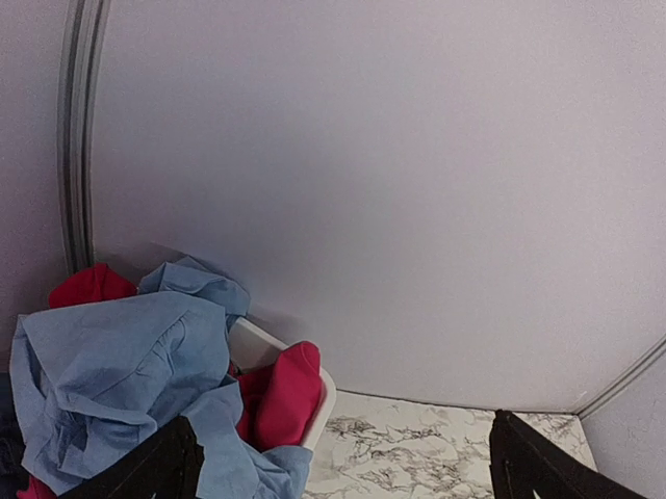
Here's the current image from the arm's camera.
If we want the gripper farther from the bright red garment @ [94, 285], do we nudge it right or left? right
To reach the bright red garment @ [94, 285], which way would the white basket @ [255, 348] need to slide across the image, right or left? left
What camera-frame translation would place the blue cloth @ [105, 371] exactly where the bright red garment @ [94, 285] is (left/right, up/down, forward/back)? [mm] left 145, up 47, forward 168
